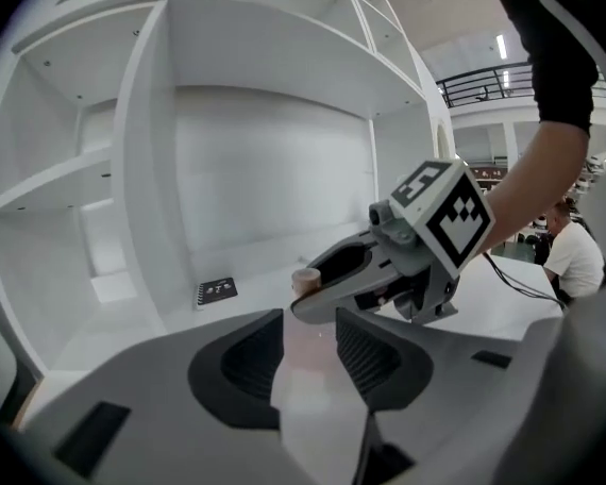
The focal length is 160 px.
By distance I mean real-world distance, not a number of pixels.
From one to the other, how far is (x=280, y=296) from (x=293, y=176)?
335 millimetres

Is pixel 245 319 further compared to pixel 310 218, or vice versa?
pixel 310 218

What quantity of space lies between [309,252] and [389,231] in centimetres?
38.3

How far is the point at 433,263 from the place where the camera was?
9.9cm

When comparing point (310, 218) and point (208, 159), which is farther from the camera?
point (310, 218)

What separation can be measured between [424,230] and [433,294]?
6.5 cm

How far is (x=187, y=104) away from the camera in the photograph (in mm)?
273

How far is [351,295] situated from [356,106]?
636 millimetres

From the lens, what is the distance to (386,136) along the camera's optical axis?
51.6 cm

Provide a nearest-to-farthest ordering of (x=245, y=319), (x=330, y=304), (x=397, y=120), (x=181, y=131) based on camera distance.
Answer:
(x=245, y=319), (x=330, y=304), (x=181, y=131), (x=397, y=120)

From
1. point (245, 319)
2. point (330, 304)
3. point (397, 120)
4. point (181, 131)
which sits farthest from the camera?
point (397, 120)

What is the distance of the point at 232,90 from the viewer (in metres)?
0.311

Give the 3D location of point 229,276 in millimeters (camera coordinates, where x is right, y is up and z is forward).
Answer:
(-186, -86, 386)

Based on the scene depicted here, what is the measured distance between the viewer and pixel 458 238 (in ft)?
0.266

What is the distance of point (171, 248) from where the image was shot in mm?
232

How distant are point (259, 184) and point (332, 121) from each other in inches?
13.88

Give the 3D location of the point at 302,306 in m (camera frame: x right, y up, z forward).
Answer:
(-0.001, -0.060, 0.145)

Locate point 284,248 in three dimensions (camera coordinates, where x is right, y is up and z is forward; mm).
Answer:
(-54, -17, 466)

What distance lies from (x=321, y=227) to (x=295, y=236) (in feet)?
0.349

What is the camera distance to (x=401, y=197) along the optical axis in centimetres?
12.4

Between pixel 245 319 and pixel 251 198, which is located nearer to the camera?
pixel 245 319

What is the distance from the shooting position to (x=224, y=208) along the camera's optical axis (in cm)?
38.3

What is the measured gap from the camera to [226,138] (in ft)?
1.133
